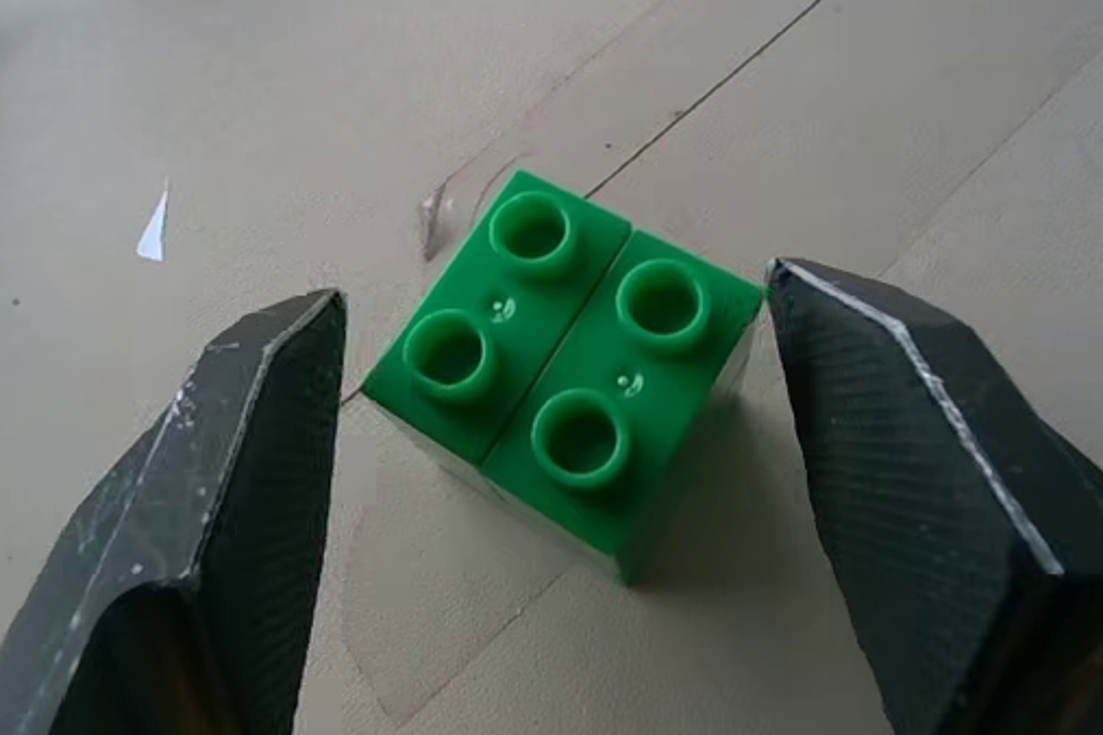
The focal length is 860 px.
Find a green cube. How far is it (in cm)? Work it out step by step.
Position in the image: (477, 342)
Endpoints: (419, 443), (563, 192)
Apparent size = sqrt((563 - 419)**2 + (443 - 192)**2) = 289 px
Actual size ~ 3.3 cm
Depth = focal length * actual size / apparent size = 860 * 3.3 / 289 = 9.8 cm
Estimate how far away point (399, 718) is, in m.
0.113
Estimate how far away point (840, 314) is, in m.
0.090
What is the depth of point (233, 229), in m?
0.154
